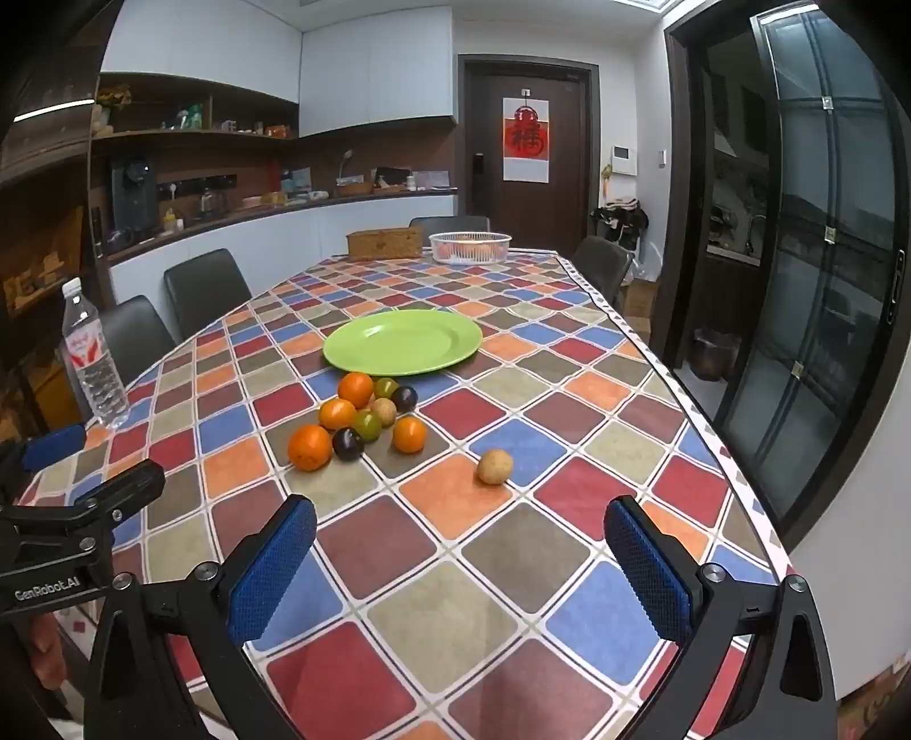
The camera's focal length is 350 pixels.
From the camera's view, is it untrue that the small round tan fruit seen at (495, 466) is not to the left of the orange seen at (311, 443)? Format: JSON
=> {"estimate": "no"}
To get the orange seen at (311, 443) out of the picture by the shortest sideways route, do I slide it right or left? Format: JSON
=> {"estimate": "left"}
